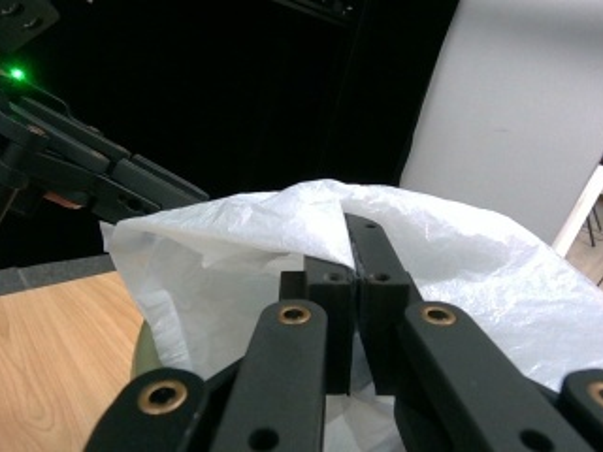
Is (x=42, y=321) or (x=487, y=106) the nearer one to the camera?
(x=42, y=321)

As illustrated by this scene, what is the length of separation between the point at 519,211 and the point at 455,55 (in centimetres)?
72.1

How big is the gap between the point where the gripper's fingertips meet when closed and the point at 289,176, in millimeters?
1630

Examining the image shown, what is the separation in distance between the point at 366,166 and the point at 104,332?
1508 millimetres

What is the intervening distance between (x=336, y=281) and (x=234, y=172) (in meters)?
1.585

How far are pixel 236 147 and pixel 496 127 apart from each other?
3.530 feet

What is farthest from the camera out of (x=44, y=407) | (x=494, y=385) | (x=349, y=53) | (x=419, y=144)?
(x=419, y=144)

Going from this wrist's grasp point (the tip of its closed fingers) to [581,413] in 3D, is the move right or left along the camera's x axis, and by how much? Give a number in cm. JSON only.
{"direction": "right", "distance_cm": 2.8}

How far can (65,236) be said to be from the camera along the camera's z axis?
1304 millimetres

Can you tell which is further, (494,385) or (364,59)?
(364,59)

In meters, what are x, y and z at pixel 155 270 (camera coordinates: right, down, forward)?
(-0.049, 0.015, 0.138)

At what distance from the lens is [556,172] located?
159.4 cm

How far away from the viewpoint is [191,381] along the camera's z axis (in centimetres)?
5.6

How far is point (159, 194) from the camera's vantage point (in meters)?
0.186

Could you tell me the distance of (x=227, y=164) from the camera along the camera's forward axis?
158.6 centimetres

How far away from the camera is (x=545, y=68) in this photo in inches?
60.89

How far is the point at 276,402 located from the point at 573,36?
1.875 metres

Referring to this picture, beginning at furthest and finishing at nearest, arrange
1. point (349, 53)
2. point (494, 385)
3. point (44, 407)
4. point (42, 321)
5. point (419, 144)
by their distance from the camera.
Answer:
point (419, 144), point (349, 53), point (42, 321), point (44, 407), point (494, 385)

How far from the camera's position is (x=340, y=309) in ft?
0.264

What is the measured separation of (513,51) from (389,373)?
6.148 ft

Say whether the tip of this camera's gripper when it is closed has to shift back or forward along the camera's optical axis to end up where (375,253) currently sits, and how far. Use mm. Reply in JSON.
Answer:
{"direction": "back", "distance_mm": 23}

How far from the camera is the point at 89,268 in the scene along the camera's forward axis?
141.8 centimetres

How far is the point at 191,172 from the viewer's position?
149.9cm

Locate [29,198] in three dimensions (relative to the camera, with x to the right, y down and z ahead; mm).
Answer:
(-119, -12, 179)

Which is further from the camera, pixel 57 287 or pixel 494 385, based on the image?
pixel 57 287

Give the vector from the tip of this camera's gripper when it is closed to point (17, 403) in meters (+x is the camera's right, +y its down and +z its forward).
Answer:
(-0.235, 0.135, 0.213)

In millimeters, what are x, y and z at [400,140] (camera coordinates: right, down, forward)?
(445, -385, 1838)
